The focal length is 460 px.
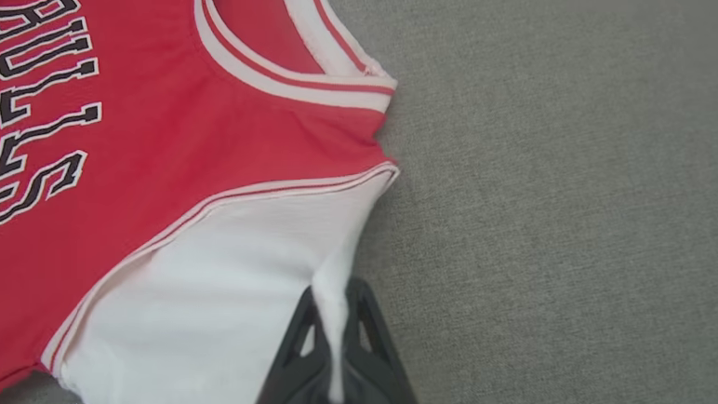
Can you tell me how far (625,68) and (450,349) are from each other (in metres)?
0.159

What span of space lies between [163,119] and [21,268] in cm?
9.6

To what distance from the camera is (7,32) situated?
0.863 feet

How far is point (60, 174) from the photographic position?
0.218 m

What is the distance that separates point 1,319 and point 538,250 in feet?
0.784

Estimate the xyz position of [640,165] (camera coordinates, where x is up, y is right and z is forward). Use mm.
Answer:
(16, 123, 212)

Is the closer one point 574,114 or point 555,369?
point 555,369

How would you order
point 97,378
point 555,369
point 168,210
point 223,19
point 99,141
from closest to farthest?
1. point 97,378
2. point 555,369
3. point 168,210
4. point 99,141
5. point 223,19

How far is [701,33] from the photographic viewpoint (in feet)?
0.785

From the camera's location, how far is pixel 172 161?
0.703 feet

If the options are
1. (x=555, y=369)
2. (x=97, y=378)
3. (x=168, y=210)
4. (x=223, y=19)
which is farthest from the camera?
(x=223, y=19)

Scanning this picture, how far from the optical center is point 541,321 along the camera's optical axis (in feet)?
0.614

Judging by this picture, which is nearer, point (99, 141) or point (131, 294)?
point (131, 294)

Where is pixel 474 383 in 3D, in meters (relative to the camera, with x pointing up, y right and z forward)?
(-0.072, 0.046, 0.178)

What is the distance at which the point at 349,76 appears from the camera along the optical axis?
9.02 inches

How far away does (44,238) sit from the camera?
205mm

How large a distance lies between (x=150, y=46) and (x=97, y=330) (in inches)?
6.39

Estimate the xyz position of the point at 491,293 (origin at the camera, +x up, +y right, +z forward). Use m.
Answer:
(-0.038, 0.055, 0.191)

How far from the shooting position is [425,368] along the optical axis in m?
0.178

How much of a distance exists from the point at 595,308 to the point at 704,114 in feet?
0.354

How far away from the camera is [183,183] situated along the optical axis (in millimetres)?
209

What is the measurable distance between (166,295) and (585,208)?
17.3 cm
